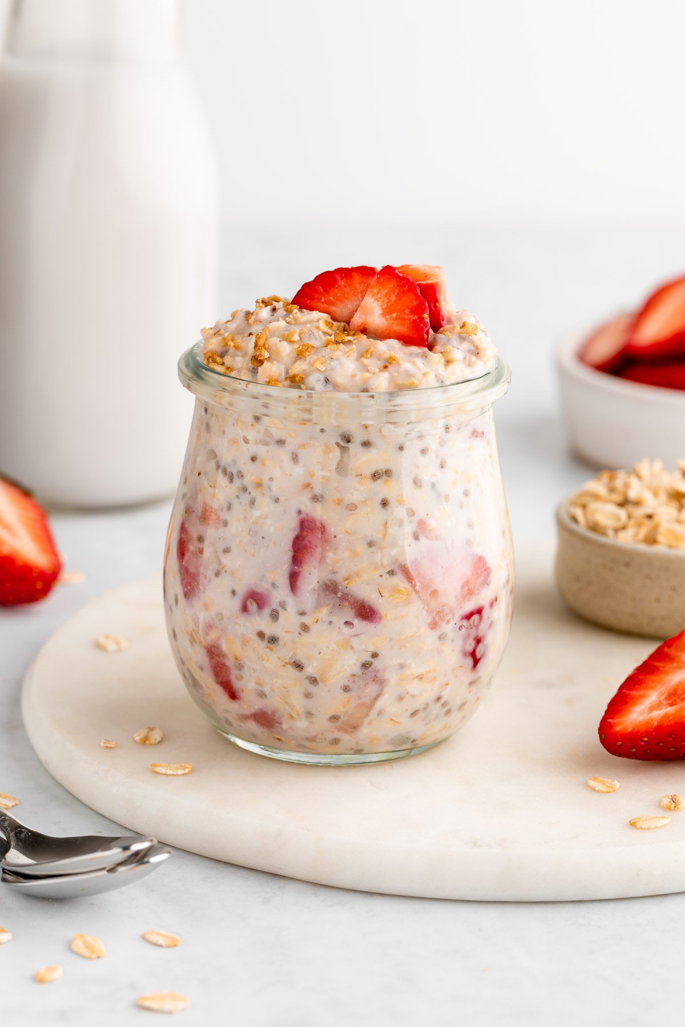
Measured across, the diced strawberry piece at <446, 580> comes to 0.6 inches.
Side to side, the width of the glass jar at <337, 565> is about 2.8 inches.
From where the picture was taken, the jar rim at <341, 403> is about 15.8 inches away.
